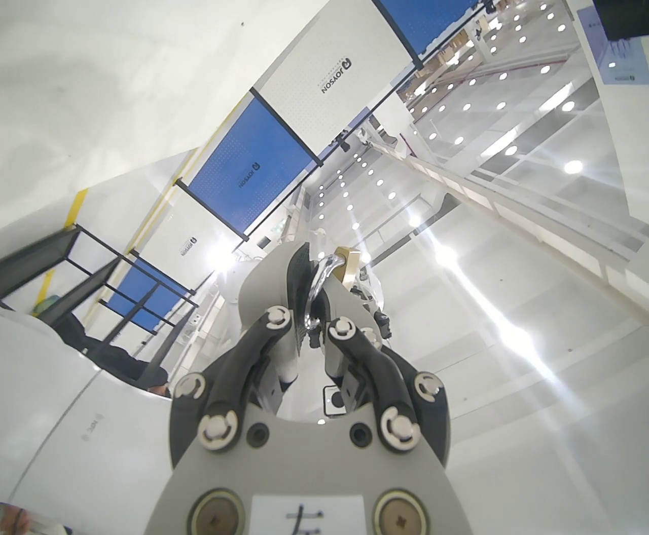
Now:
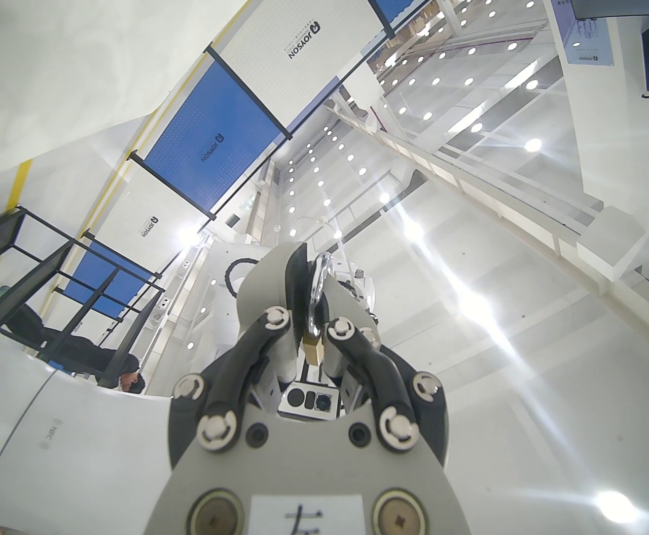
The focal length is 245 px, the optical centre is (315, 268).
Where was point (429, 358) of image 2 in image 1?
[464, 393]
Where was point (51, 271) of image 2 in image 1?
[99, 283]
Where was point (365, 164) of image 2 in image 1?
[395, 189]
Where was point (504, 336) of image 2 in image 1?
[549, 371]
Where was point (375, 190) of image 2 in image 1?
[405, 214]
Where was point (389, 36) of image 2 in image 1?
[418, 67]
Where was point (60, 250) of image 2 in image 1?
[109, 264]
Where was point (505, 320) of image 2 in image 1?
[549, 354]
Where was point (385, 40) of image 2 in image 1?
[414, 71]
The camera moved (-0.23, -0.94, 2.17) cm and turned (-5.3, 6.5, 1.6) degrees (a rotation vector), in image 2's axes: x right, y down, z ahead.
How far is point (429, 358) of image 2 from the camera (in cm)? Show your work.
Match in image 1: (464, 393)
Lens distortion: small
Without the rotation = (464, 393) rotated by (5.3, -6.5, -1.6) degrees = (426, 356)
Parallax in x = 426 - 429 = -3 px, too small to triangulate
Estimated depth ~ 731.8 cm
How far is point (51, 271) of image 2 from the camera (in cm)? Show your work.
Match in image 1: (99, 283)
Lens distortion: too large to triangulate
Estimated depth ~ 178.0 cm
